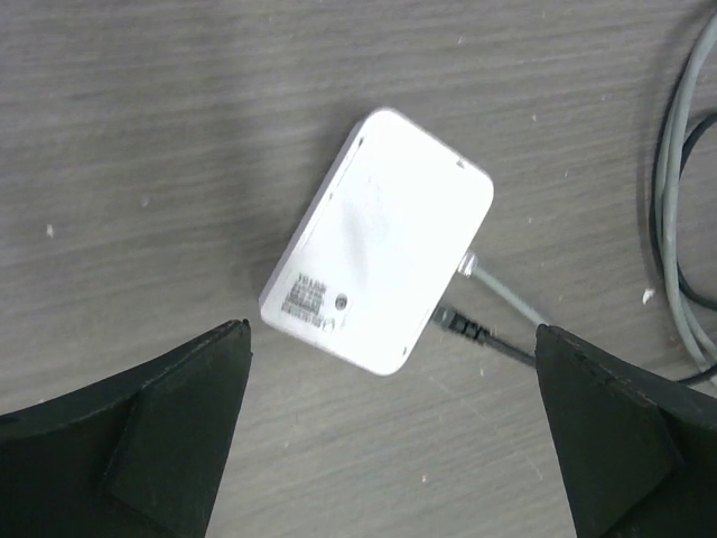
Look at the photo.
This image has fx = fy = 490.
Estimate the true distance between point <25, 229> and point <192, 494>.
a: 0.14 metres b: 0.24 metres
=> a
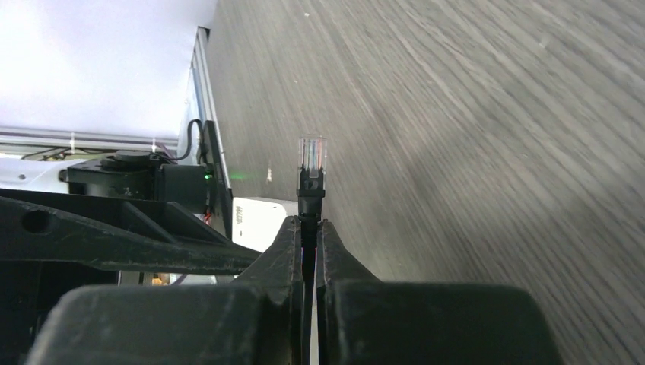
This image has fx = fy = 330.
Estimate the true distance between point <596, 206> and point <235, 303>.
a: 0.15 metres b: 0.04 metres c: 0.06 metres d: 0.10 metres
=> d
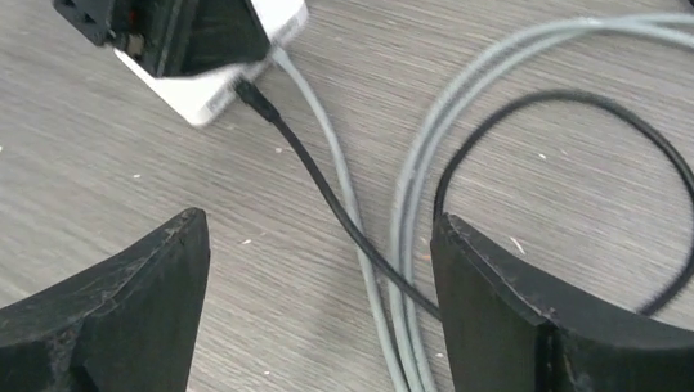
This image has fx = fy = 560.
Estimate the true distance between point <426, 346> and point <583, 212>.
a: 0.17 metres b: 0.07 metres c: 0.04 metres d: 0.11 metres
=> d
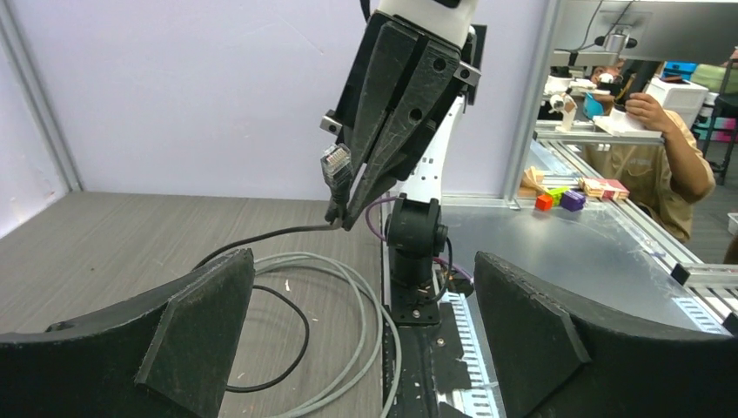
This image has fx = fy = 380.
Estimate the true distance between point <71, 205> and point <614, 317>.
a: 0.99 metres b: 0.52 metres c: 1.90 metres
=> a
